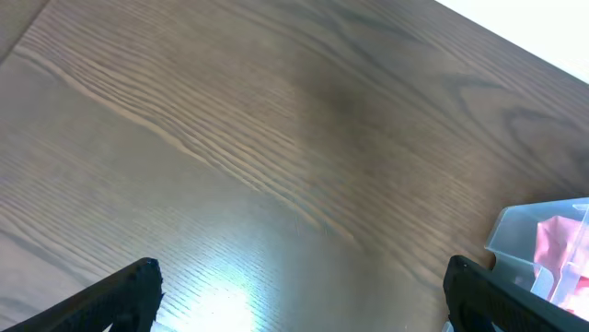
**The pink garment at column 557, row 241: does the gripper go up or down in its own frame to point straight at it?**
Shift down.

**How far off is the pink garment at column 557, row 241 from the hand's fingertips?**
The pink garment at column 557, row 241 is 36.7 centimeters away.

